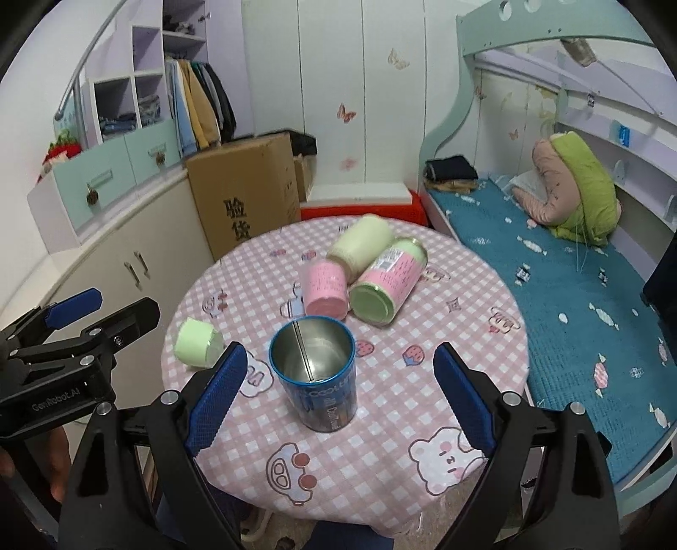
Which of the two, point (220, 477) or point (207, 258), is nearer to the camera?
point (220, 477)

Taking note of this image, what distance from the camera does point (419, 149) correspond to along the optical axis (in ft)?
5.059

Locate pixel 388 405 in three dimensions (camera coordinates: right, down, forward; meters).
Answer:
(0.053, 0.140, 0.251)

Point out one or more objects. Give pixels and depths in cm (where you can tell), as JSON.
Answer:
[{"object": "blue metal cup", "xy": [316, 372], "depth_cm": 19.0}, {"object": "pink-and-green can", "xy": [387, 281], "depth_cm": 31.6}, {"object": "round pink checked table", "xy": [457, 338], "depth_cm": 31.2}, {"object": "cream cup", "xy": [360, 243], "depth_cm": 39.0}, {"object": "pink cup", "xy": [326, 289], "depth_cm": 32.8}, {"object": "bed", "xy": [571, 288]}]

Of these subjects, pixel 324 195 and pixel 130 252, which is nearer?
pixel 130 252

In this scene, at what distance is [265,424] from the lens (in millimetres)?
239

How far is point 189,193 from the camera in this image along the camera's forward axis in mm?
1057

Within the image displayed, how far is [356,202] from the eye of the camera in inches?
58.22

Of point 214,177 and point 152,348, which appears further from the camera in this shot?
point 214,177

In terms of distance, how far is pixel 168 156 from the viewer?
3.142 ft

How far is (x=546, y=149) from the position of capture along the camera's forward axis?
100.9 centimetres

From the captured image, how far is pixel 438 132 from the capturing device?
1434mm

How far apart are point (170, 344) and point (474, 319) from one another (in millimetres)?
449

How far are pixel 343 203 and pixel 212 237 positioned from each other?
75.7cm

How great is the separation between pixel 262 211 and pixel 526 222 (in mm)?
1355

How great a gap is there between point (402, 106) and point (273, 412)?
67.72 inches

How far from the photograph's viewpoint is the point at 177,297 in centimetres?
100.1

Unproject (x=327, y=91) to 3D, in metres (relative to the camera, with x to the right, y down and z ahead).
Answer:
(-0.071, -1.144, 1.338)
